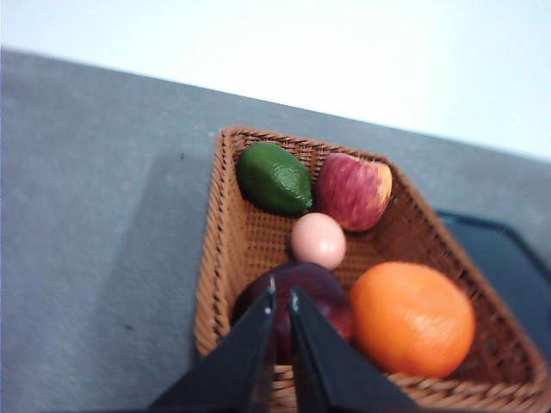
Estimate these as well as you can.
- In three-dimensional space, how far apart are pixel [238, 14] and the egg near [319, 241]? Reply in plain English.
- The distance is about 484 mm.
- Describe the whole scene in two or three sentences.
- A brown woven basket sits on a grey surface and holds several food-like items: a green one, a red one, a pinkish egg-shaped one, a dark purple one and an orange one. The dark fingers of a gripper reach in from the bottom edge, and part of a dark object is visible behind the basket on the right. The background beyond the surface is pale and plain.
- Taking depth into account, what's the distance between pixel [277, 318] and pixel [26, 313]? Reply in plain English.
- Best guess: 158 mm.
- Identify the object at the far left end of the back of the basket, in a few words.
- A dark green avocado-like item
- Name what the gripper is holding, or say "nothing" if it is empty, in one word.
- Nothing
